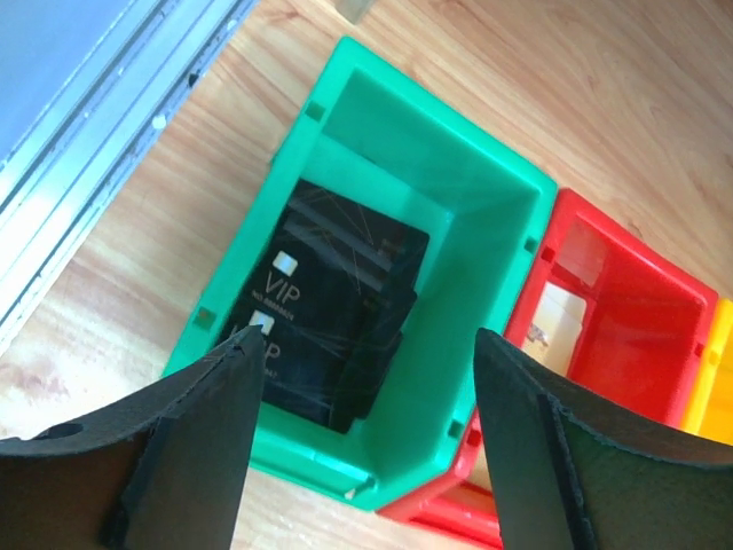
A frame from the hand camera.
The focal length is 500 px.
> Estimate the distance that separates the point at x=144, y=257 and the glossy plastic green bin seen at x=428, y=138.
14.8 cm
> How far does the glossy plastic green bin seen at x=428, y=138 lie from the point of view of this shot?
22.5 cm
> From this vantage point, how far off is the point at x=497, y=408?
12.2 cm
> If you stretched a string from the point at x=399, y=99 straight to the point at x=181, y=250, how long would it be?
13.0 cm
> How much distance separates the camera from the point at x=181, y=250?
24.9 cm
> What's the spatial distance between the point at x=214, y=103 and the point at x=546, y=384?
22.4 cm
